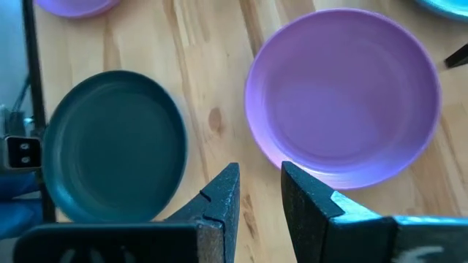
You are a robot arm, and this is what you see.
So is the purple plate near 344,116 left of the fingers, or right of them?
right
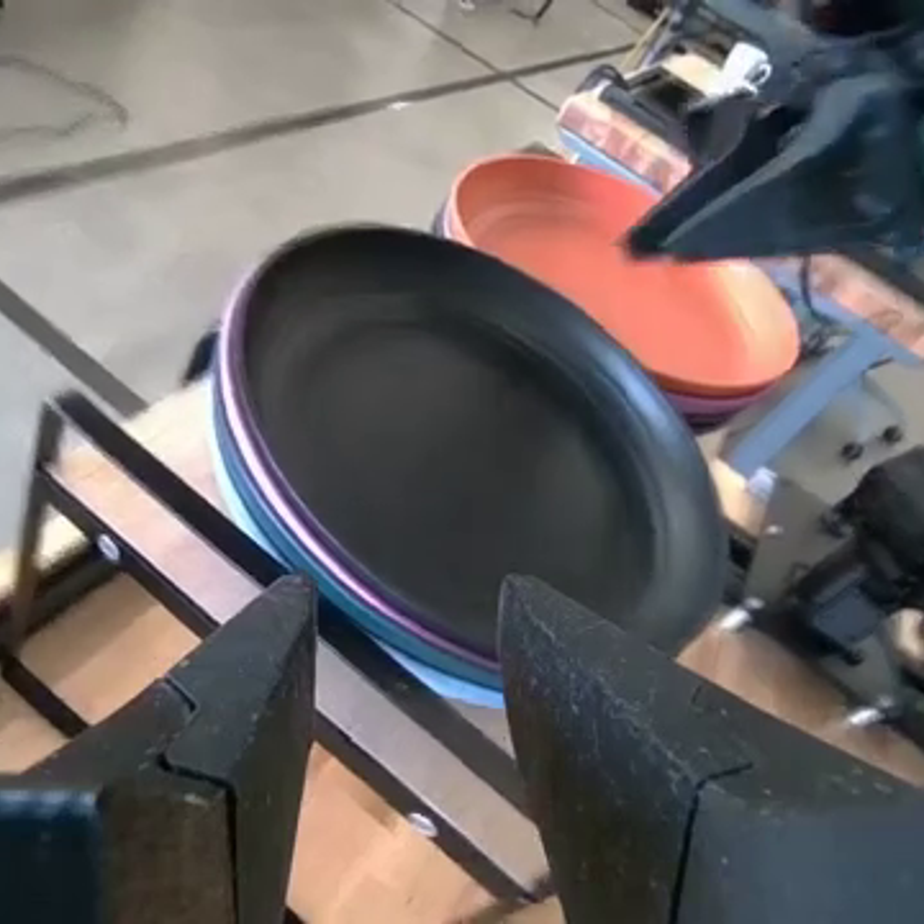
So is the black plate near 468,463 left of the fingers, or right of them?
right
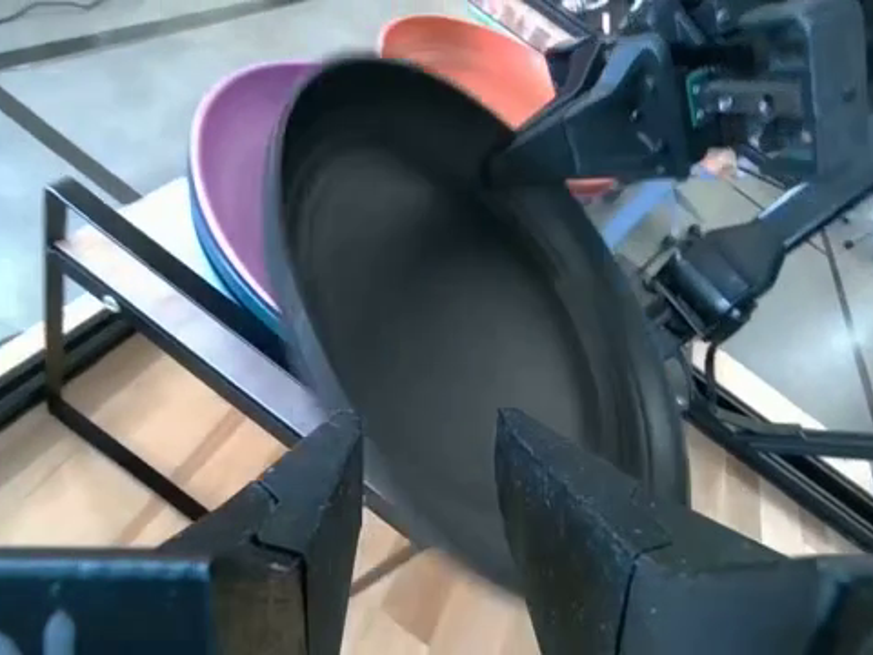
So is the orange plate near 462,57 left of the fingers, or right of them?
right
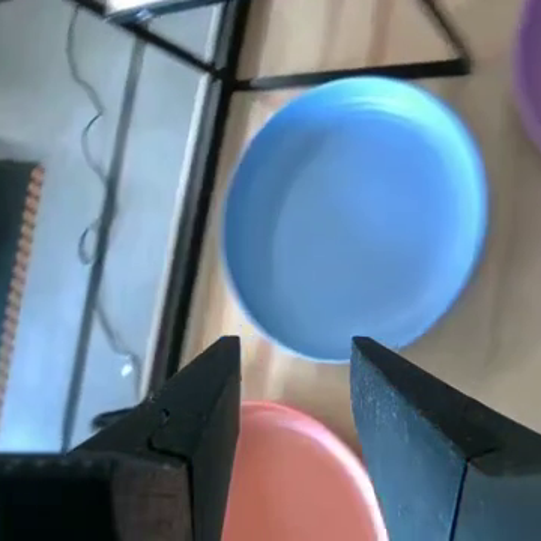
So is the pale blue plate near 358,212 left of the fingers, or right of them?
right
